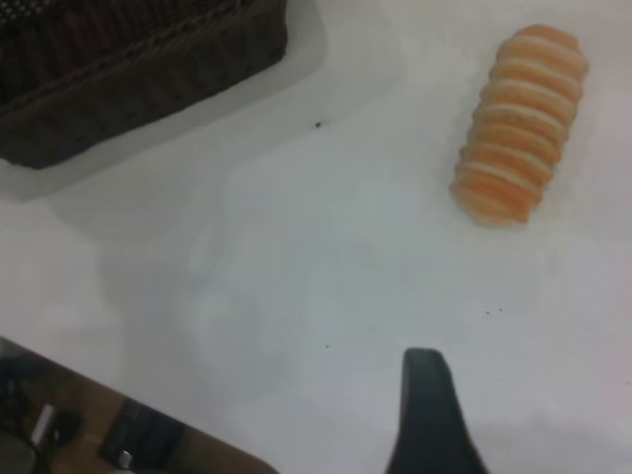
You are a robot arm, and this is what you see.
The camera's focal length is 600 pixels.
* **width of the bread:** 6 centimetres
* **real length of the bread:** 14 centimetres
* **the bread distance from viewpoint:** 40 centimetres
